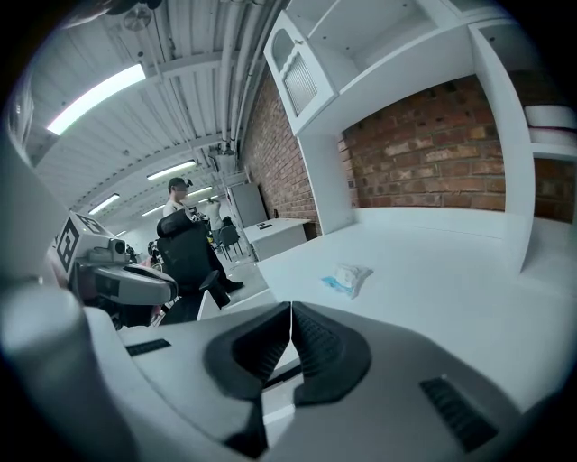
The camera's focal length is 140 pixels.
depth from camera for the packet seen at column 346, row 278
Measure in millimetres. Approx. 283 mm
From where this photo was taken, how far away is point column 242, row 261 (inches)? Approx. 111.9 in
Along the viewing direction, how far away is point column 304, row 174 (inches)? Approx. 46.2 in
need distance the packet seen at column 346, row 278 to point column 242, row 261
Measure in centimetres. Approx. 287.0 cm
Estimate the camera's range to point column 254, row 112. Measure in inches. Approx. 62.5 in
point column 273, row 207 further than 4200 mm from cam No
